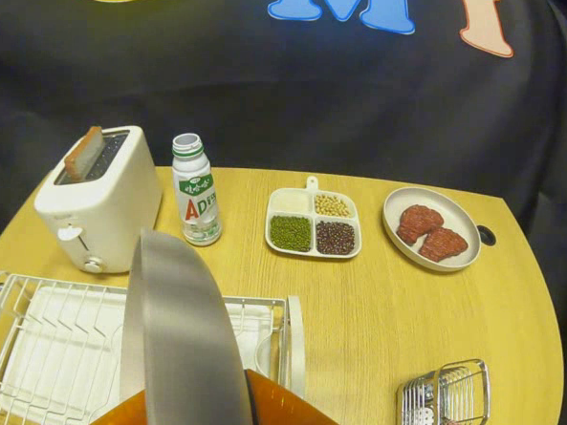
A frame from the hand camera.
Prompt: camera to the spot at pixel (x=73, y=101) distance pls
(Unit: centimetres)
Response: Looks like 52.8 centimetres.

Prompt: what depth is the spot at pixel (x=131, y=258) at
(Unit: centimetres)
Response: About 39.4 centimetres from the camera.

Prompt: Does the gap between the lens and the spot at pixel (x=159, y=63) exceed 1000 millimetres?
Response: no

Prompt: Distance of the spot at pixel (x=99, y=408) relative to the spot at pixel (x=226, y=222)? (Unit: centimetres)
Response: Roughly 37.9 centimetres in a straight line.

